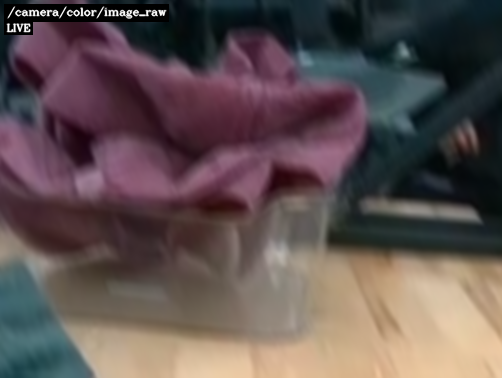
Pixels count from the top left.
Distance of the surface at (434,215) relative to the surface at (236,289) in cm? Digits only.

35.4

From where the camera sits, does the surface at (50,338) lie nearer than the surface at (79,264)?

yes

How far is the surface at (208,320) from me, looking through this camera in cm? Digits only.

57.0

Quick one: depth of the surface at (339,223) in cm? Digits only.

81.3

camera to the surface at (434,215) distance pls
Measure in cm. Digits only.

84.5

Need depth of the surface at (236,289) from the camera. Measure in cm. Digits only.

55.5

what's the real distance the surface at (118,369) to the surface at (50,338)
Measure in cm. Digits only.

5.4

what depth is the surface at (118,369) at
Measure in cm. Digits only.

52.2

